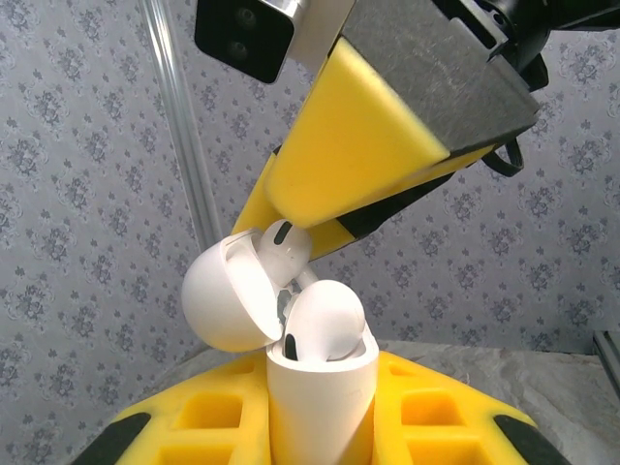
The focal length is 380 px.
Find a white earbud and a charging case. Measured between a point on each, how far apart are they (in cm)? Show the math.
White earbud: pixel (325, 322), depth ≈ 7.1 cm
Charging case: pixel (229, 297), depth ≈ 6.3 cm
Offset across the image ≈ 1.7 cm
Depth offset = 7.1 - 6.3 = 0.8 cm
Total distance = √(offset across the image² + depth offset²) = √(1.7² + 0.8²) = 1.9 cm
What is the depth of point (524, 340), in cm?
67.6
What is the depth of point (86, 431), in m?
0.589
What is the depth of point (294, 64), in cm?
68.3
